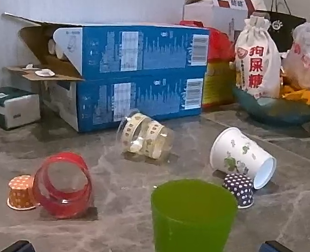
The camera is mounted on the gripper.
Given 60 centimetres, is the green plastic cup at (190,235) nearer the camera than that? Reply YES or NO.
YES

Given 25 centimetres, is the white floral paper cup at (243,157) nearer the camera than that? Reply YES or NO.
NO

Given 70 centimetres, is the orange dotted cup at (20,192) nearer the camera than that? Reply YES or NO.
YES

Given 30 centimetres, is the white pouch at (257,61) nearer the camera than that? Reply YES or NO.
NO

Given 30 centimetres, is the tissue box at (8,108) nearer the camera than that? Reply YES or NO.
NO

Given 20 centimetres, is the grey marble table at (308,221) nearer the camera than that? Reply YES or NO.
NO

